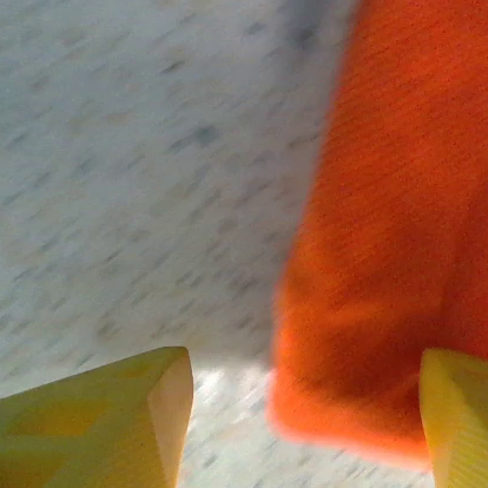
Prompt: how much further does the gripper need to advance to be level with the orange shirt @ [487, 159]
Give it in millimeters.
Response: Roughly 34 mm.

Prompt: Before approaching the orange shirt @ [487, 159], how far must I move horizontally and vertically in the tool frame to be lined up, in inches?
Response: To line the gripper up with the orange shirt @ [487, 159] in its own frame, it should move 1.7 in to the right and 1.3 in up.

